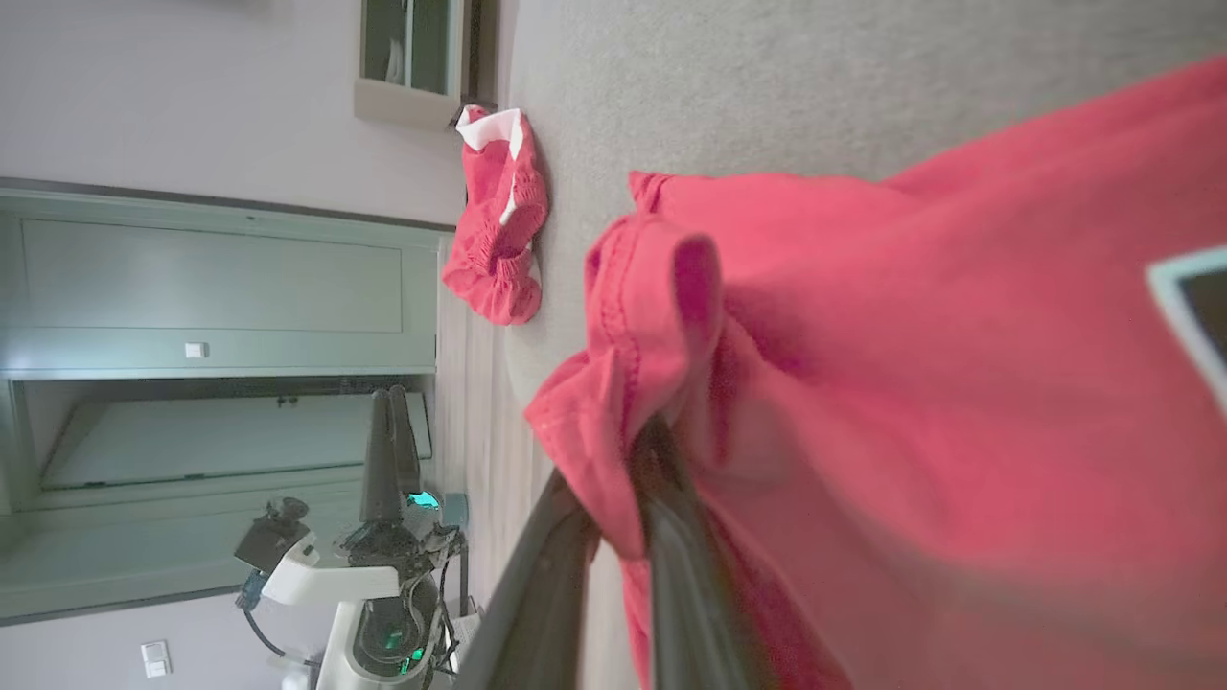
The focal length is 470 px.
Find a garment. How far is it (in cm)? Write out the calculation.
Location: (487, 269)
Endpoints: (488, 318), (507, 110)
Size in pixels = sqrt((507 - 488)**2 + (318 - 110)**2) = 209 px
Actual size ~ 18.8 cm
Distance from the camera = focal length * actual size / size in pixels = 470 * 18.8 / 209 = 42.3 cm
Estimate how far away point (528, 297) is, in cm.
40.4
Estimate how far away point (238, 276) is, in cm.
196.8
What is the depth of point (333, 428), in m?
2.471
